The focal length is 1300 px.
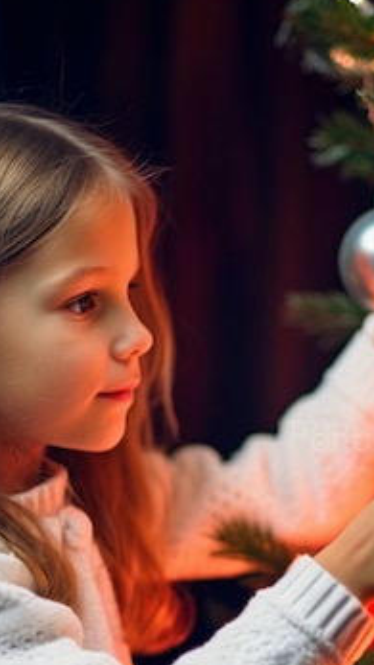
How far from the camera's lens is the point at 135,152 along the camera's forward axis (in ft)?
4.15

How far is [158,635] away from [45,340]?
1.30 feet

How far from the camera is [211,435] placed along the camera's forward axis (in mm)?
1544

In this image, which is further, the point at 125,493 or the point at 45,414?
the point at 125,493

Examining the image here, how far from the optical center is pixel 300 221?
1.57 m

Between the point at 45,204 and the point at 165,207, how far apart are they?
1.31 feet

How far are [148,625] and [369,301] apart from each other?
0.40 meters

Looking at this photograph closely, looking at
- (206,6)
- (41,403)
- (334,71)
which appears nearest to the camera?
(41,403)

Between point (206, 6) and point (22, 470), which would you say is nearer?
point (22, 470)

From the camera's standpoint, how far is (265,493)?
1275mm

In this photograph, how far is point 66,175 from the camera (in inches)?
42.5

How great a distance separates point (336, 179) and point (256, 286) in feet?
0.55

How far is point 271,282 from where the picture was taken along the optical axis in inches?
61.5

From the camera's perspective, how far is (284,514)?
125cm

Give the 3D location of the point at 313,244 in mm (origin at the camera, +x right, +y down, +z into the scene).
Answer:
(153, -106, 1582)

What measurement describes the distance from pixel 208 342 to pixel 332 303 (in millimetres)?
324

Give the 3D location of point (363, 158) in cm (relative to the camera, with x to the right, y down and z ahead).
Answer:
(16, -16, 122)

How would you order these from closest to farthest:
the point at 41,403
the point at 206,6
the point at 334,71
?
the point at 41,403 → the point at 334,71 → the point at 206,6

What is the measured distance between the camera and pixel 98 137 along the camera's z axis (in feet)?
3.88

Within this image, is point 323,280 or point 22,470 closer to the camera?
point 22,470

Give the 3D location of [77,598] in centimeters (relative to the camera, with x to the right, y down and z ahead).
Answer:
(-9, 22, 107)

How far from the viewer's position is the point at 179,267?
5.09 ft

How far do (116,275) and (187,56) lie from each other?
1.79ft
